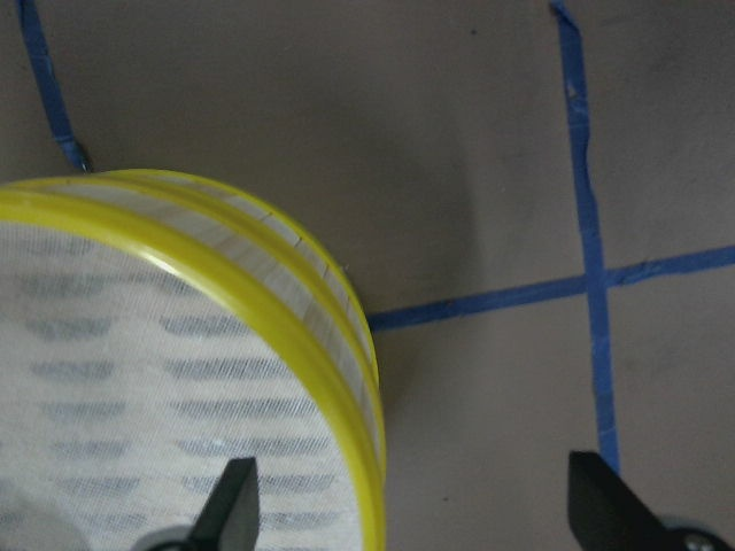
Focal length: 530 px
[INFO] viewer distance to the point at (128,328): 18.3 cm
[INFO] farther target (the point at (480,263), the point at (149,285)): the point at (480,263)
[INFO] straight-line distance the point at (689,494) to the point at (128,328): 30.7 cm
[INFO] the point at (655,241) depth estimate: 26.3 cm
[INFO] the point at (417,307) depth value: 27.4 cm
